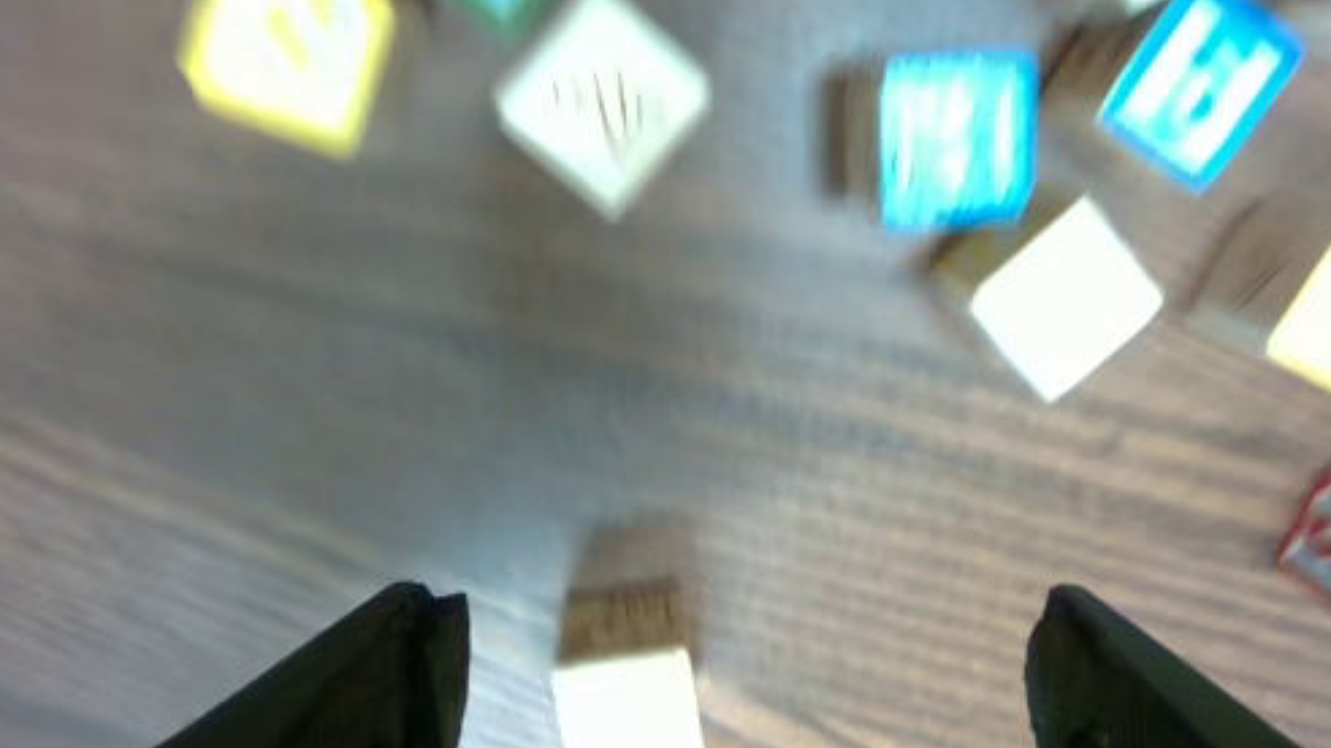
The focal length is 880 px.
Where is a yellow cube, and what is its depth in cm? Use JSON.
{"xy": [288, 36], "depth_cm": 15.5}
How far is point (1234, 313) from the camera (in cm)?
20.2
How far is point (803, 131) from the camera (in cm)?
19.7
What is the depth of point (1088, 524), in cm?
22.9
